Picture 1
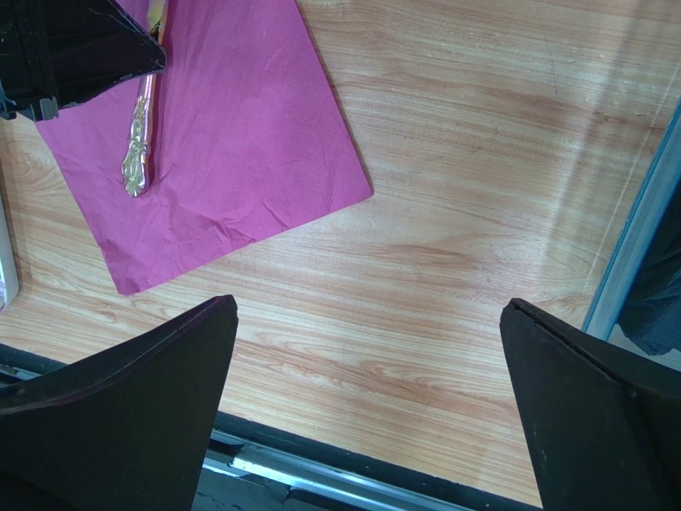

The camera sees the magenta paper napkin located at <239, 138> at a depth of 0.28 meters.
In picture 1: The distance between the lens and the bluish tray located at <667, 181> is 0.16 meters.
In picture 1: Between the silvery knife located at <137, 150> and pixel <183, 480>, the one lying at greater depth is the silvery knife located at <137, 150>.
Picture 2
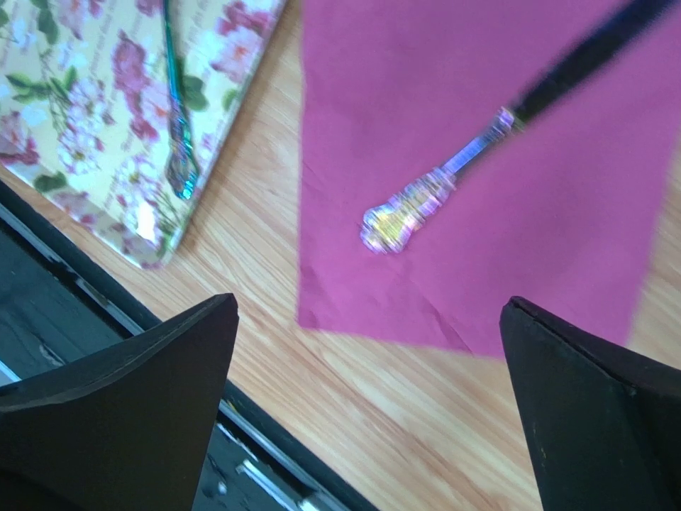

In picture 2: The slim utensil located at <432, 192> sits 0.26 meters from the camera.
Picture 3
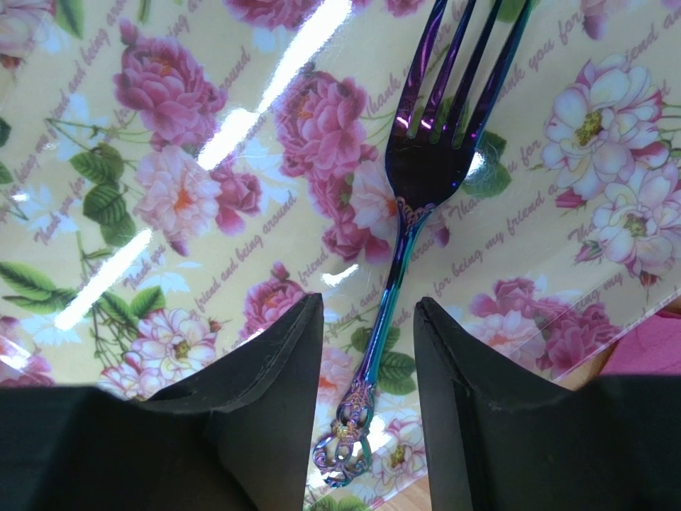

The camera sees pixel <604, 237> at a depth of 0.15 meters.
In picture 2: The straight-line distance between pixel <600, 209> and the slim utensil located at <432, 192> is 0.09 meters.
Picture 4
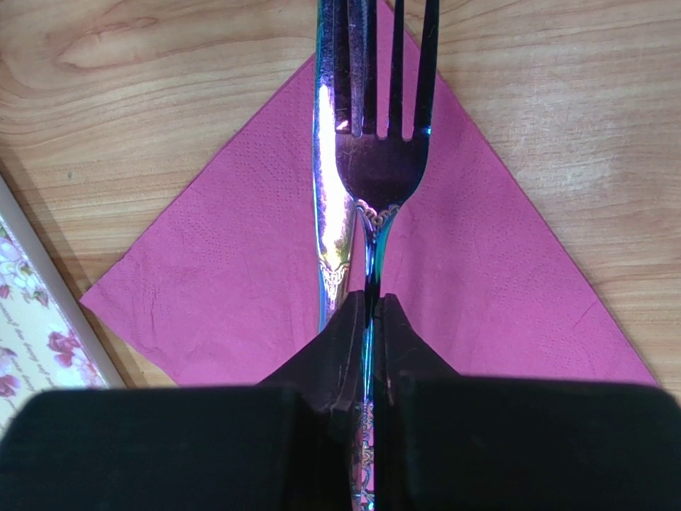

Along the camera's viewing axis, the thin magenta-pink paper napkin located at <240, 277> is 0.21 meters out.
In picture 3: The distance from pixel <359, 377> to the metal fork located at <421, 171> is 0.09 meters.
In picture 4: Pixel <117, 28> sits 0.18 meters from the camera.
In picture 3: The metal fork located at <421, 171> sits 0.14 meters from the camera.
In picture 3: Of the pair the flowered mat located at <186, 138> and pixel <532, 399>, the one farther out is the flowered mat located at <186, 138>.
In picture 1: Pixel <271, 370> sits 0.33 meters from the camera.
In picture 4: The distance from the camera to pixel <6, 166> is 0.22 meters.
